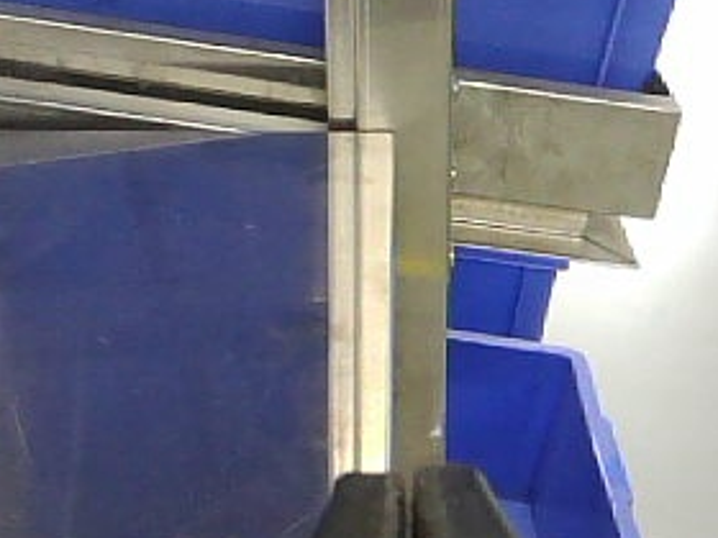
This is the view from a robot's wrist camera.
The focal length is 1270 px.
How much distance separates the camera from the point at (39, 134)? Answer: 63.8 cm.
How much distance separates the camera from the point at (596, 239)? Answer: 76.5 cm.
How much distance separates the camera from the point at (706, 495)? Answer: 164.9 cm.
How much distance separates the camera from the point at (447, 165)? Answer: 65.6 cm.
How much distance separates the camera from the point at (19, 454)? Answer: 38.8 cm.
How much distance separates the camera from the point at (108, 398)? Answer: 41.6 cm.
